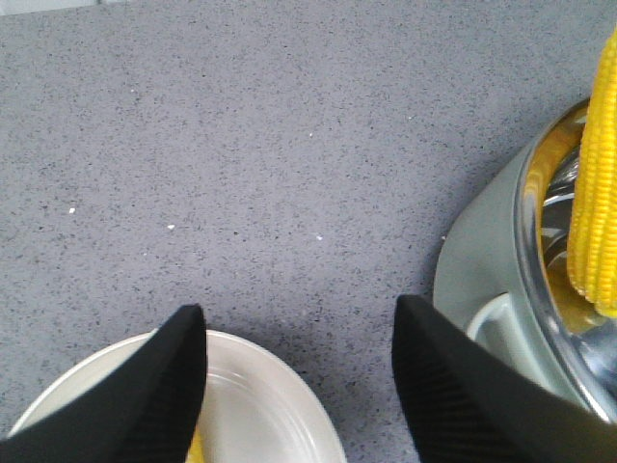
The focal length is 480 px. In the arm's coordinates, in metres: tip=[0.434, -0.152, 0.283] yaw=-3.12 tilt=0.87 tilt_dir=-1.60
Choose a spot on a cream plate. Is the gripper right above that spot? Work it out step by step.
Cream plate: pixel (262, 415)
Where the gripper would land: (270, 413)
Gap right in the picture ≈ -0.005 m
Gap up in the picture ≈ -0.001 m
Picture right, in the arm's axes = (cos(yaw), sin(yaw)) = (cos(-3.12), sin(-3.12)) = (-1.000, -0.022)
Picture up, in the arm's axes = (-sin(yaw), cos(yaw)) = (0.022, -1.000)
Move = gap right × picture right + gap up × picture up = -0.005 × (-1.000, -0.022) + (-0.001) × (0.022, -1.000) = (0.005, 0.001) m
Goal = tip + move = (0.434, -0.152) + (0.005, 0.001) = (0.439, -0.151) m
Distance to move = √(0.005² + 0.001²) = 0.005 m
Lined up (within 0.02 m)? 0.005 < 0.02, so yes
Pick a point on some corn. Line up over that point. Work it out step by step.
Corn: pixel (592, 240)
Where the gripper would land: (270, 413)
Gap right in the picture ≈ 0.168 m
Gap up in the picture ≈ 0.080 m
Picture right, in the arm's axes = (cos(yaw), sin(yaw)) = (cos(-3.12), sin(-3.12)) = (-1.000, -0.022)
Picture up, in the arm's axes = (-sin(yaw), cos(yaw)) = (0.022, -1.000)
Move = gap right × picture right + gap up × picture up = 0.168 × (-1.000, -0.022) + 0.080 × (0.022, -1.000) = (-0.166, -0.084) m
Goal = tip + move = (0.434, -0.152) + (-0.166, -0.084) = (0.268, -0.236) m
Distance to move = √((-0.166)² + (-0.084)²) = 0.186 m
Lined up before the move (within 0.02 m)? 0.186 ≥ 0.02, so no
